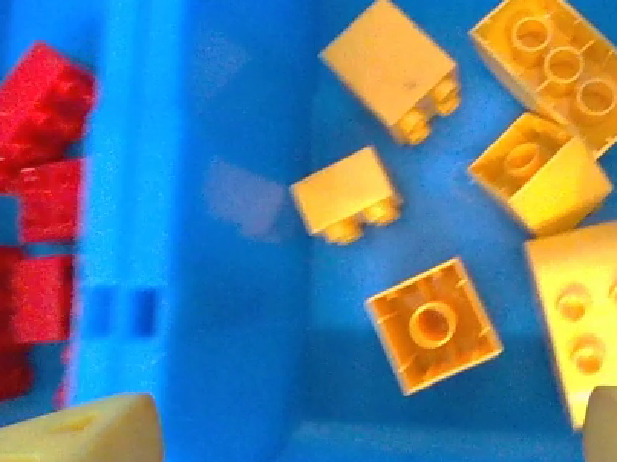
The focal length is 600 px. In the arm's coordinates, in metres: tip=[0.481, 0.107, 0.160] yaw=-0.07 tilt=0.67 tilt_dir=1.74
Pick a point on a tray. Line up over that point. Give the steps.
Tray: at (135, 55)
Spot straight below the gripper: (429, 368)
Error right in the image ≈ -0.060 m
Error up in the image ≈ 0.077 m
Image right, in the arm's axes = (cos(yaw), sin(yaw)) = (cos(-0.07), sin(-0.07)) = (0.998, -0.070)
Image up, in the arm's axes = (-sin(yaw), cos(yaw)) = (0.070, 0.998)
Move = error right * image right + error up * image up = -0.060 * (0.998, -0.070) + 0.077 * (0.070, 0.998) = (-0.054, 0.081) m
Goal = tip + move = (0.481, 0.107) + (-0.054, 0.081) = (0.427, 0.188) m
Length of the move = sqrt((-0.054)^2 + 0.081^2) = 0.097 m
Lined up already (within 0.02 m)? 0.097 >= 0.02, so no
